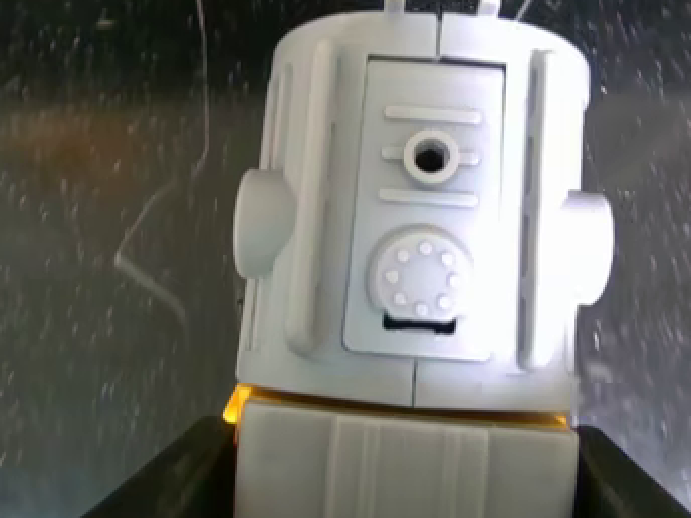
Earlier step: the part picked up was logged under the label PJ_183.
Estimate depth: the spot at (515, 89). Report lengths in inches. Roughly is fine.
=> 3 inches.
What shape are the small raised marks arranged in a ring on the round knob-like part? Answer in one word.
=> Dots
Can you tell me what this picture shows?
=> A pale grey plastic toy-like object with moulded panels, a small round hole and rounded side knobs is seen close up against a dark, speckled surface.
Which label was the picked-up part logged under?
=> PJ_183
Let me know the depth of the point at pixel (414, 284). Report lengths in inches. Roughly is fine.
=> 3 inches.
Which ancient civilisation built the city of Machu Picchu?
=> The Inca
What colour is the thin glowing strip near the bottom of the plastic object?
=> Yellow-orange
